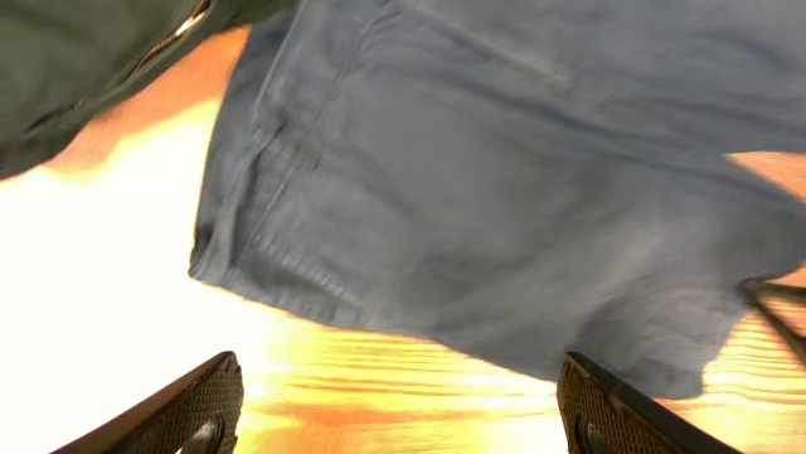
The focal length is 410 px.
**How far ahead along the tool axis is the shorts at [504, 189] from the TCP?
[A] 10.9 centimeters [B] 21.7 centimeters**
[B] 21.7 centimeters

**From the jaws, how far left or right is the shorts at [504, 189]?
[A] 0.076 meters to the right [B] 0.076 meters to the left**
[A] 0.076 meters to the right

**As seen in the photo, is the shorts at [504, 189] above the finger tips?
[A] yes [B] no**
[A] yes

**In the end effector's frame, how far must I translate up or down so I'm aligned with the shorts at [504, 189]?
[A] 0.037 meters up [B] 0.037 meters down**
[B] 0.037 meters down

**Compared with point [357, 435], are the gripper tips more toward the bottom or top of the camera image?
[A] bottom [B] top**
[B] top

